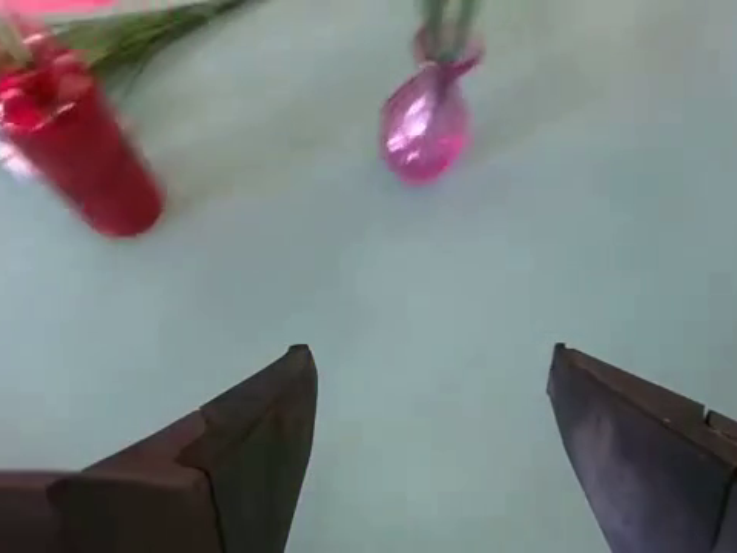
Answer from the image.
Input: I need to know which of pixel (x=492, y=114) and pixel (x=353, y=481) is farther from the camera.
Output: Pixel (x=492, y=114)
Input: Which is the more distant of pixel (x=122, y=358) and pixel (x=530, y=165)?
Output: Pixel (x=530, y=165)
Input: Tell me the distance from the viewpoint to pixel (x=300, y=389).
Output: 9.0 centimeters
Input: Quick one: depth of pixel (x=507, y=309)?
Output: 33.7 centimeters
